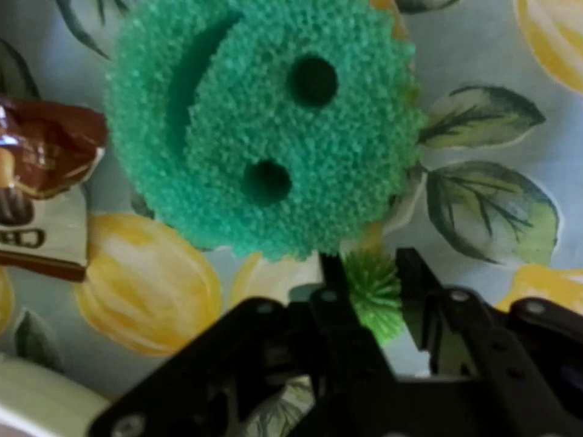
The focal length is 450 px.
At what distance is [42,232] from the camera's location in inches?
7.43

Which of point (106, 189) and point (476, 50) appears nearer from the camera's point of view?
point (476, 50)

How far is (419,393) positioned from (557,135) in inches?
4.72

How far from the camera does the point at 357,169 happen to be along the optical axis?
0.134 metres

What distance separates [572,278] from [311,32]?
0.141 metres

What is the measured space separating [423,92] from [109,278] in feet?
0.524

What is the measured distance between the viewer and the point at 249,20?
0.123m

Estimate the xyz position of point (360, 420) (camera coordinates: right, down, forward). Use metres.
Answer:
(0.011, 0.033, 0.073)

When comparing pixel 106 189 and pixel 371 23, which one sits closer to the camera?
pixel 371 23

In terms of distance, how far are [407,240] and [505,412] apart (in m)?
0.108

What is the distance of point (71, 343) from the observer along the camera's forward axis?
0.749 ft

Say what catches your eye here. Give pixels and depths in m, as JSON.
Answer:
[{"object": "fuzzy green ball", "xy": [375, 297], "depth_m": 0.152}]

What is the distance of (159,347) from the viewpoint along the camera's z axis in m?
0.221

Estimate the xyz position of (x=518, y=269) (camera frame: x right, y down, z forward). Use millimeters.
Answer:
(90, 20, 178)

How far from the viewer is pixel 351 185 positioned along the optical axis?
0.136m

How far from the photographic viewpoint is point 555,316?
114 mm

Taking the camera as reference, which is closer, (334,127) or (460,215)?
(334,127)

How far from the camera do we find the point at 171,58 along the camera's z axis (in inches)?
5.18
